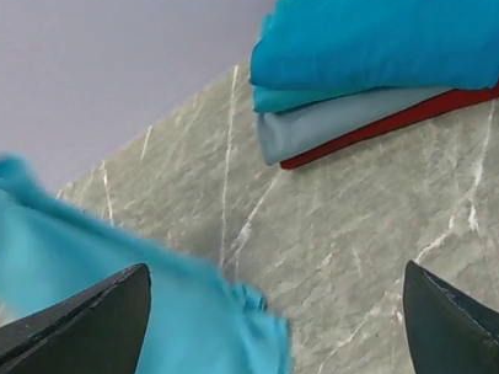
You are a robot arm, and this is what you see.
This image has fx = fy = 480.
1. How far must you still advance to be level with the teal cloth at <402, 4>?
27.8 centimetres
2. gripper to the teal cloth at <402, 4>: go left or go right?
right
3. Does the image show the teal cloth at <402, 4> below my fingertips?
no
